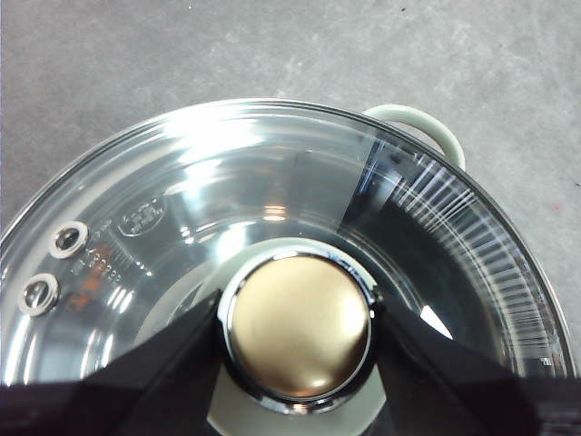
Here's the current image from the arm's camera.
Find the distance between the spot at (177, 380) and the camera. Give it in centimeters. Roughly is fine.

9 cm.

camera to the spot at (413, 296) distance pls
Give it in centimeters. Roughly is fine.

24 cm.

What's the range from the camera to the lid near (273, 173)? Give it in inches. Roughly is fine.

9 in.

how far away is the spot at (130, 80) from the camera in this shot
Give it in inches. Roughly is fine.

15 in.

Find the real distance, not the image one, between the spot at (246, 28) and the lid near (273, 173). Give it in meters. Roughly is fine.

0.27 m.

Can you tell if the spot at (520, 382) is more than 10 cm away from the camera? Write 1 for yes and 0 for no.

0

